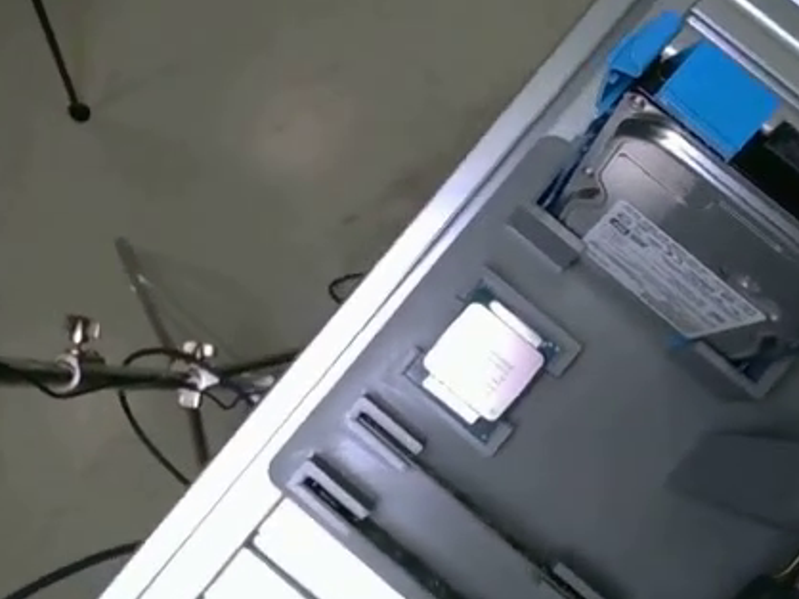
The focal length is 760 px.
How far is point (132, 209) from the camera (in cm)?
123.2
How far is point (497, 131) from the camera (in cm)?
35.5
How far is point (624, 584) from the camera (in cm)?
33.7
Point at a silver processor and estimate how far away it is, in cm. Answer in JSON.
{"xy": [484, 360], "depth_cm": 33.0}
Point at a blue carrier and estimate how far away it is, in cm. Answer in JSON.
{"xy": [719, 98], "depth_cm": 19.2}
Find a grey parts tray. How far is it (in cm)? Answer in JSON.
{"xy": [692, 479], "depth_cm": 31.8}
